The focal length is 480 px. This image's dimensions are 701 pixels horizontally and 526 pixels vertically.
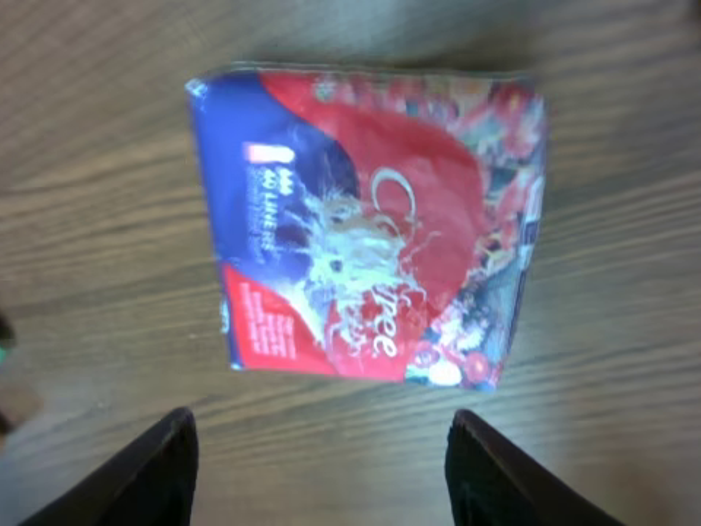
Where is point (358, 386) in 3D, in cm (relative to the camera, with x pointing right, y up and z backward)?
(0.4, -7.3, -28.2)

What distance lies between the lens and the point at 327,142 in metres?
0.155

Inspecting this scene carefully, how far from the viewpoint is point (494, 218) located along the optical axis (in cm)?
16.0

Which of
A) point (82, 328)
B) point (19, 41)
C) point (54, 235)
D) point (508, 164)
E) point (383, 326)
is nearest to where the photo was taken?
point (508, 164)

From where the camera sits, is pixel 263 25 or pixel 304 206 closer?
pixel 304 206

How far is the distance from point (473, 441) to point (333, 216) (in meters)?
0.098

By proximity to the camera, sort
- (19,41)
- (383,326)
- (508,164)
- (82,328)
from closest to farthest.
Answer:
(508,164) → (383,326) → (19,41) → (82,328)

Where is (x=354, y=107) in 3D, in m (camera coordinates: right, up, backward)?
(0.001, 0.050, -0.152)

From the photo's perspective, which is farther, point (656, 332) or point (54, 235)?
point (54, 235)

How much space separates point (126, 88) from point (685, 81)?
23.5 cm

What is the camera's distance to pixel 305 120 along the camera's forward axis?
155mm

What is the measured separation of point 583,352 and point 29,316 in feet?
1.093

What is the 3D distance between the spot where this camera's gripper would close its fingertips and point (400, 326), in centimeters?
9.0

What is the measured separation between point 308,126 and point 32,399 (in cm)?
32.5

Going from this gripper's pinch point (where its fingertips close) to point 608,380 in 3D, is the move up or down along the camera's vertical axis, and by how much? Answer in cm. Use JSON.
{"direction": "down", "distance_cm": 2.6}

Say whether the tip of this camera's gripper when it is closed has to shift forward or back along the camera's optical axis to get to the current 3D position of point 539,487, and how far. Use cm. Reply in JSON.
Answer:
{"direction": "back", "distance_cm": 3.0}

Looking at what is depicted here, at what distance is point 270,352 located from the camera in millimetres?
199

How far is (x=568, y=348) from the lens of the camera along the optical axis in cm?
24.7

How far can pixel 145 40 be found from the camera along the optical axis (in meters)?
0.206

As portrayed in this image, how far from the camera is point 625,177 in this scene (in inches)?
8.06

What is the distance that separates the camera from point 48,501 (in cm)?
40.2

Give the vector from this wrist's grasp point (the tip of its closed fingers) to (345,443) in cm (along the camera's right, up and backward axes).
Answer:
(0.3, -8.2, -21.1)

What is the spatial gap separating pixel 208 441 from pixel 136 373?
2.78 inches

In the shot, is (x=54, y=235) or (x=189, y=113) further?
(x=54, y=235)

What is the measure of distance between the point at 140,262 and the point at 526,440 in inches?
9.64

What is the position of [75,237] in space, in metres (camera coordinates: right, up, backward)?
(-0.159, 0.015, -0.262)

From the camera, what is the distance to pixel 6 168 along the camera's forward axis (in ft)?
0.814
